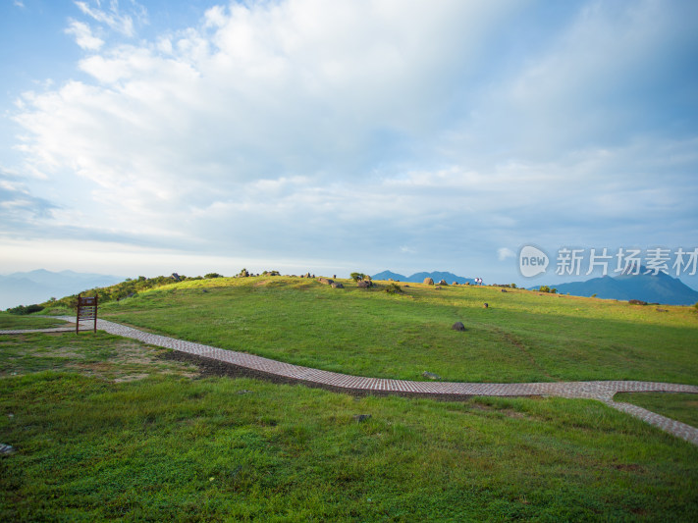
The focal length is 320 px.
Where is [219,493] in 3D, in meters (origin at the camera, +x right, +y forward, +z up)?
(-2.09, 5.14, -3.75)

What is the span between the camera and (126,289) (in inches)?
1945

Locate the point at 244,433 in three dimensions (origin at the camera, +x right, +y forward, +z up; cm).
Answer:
(-238, 727, -393)

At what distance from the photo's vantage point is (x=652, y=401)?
1043 centimetres

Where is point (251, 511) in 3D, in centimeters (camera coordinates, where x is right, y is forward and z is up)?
(-145, 475, -374)

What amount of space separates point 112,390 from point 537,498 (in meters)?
11.2

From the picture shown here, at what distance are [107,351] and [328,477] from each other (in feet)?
44.7

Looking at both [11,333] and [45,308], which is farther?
[45,308]

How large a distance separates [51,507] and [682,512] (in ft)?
28.6

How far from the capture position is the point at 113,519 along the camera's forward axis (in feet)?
14.5

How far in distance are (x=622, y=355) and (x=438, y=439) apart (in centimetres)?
1646

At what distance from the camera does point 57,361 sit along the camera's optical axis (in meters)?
12.2

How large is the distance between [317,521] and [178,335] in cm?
1765

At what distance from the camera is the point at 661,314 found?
1290 centimetres

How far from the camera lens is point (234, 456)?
6217 millimetres

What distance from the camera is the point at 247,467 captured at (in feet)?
19.4

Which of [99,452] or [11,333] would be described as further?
[11,333]

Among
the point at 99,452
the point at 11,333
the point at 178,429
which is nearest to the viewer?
the point at 99,452

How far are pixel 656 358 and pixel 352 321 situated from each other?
1649 cm

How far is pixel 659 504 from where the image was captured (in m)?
4.74

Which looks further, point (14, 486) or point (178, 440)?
point (178, 440)

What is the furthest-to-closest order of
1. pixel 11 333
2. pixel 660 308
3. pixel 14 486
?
1. pixel 11 333
2. pixel 660 308
3. pixel 14 486

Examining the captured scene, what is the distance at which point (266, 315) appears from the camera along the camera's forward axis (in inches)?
1005
